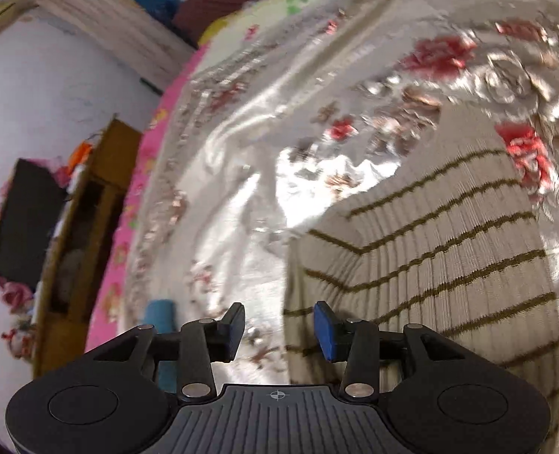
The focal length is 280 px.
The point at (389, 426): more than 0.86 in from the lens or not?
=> Yes
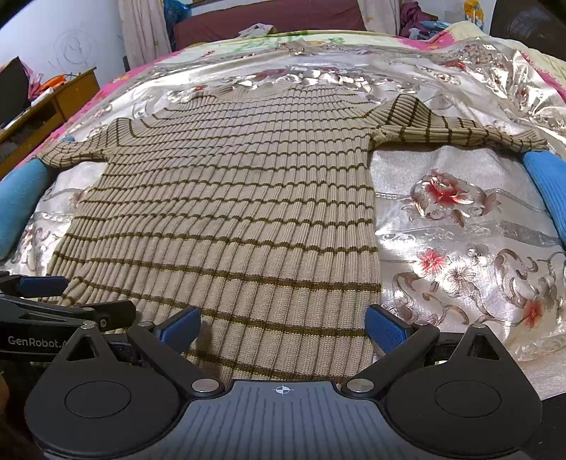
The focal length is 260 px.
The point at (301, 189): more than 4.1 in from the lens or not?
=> Yes
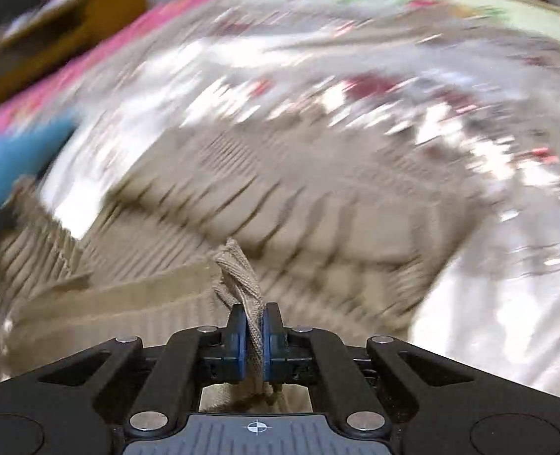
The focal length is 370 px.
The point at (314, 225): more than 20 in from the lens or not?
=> No
